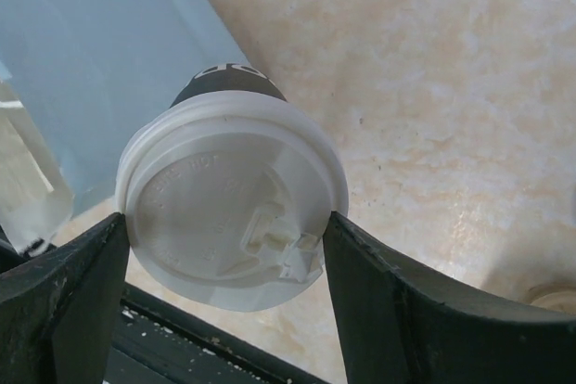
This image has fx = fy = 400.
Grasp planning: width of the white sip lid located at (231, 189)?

75 mm

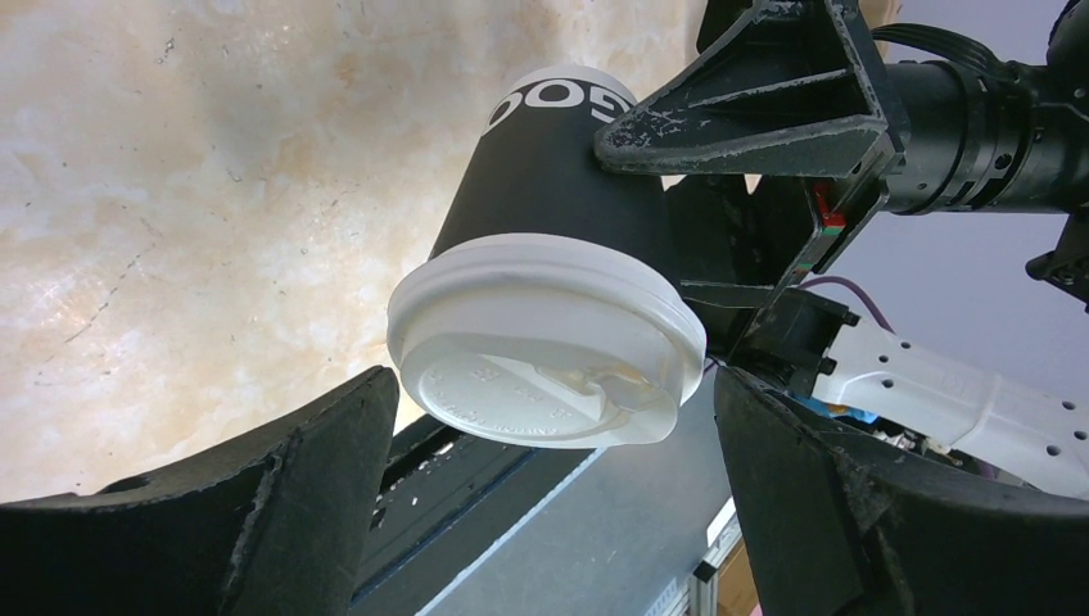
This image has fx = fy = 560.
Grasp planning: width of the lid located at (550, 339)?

84 mm

